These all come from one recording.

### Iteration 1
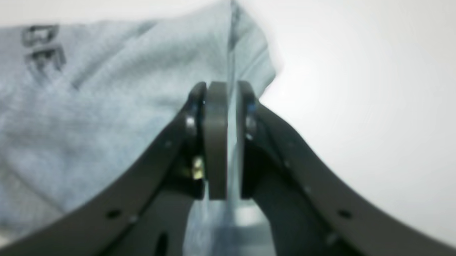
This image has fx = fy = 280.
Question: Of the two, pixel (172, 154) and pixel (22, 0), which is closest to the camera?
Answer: Pixel (172, 154)

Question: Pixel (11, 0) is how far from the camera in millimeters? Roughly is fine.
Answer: 259 mm

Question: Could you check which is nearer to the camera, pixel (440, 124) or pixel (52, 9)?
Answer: Pixel (440, 124)


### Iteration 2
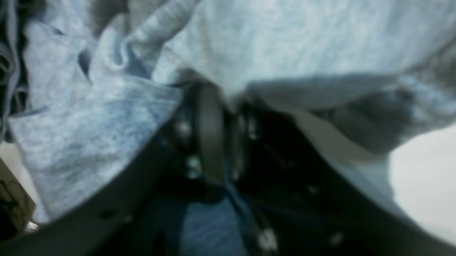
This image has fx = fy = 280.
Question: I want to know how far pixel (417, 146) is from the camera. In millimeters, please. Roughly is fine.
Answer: 84 mm

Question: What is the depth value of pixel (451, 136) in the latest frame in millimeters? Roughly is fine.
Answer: 79 mm

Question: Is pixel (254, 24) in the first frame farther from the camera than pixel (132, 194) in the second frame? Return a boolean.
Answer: True

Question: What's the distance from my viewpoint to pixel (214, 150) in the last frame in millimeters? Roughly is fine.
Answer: 94 mm

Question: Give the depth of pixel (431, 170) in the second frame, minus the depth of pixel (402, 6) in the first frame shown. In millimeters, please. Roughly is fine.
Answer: -94 mm

